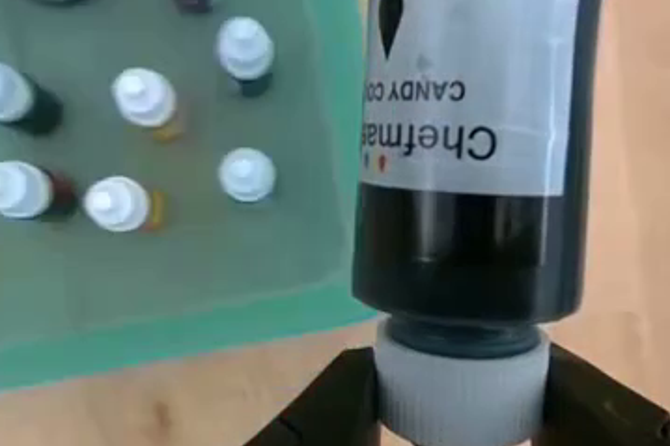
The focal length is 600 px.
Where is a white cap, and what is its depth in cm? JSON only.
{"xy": [245, 41], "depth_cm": 19.1}
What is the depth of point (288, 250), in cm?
23.2
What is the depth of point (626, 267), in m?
0.255
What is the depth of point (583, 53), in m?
0.081
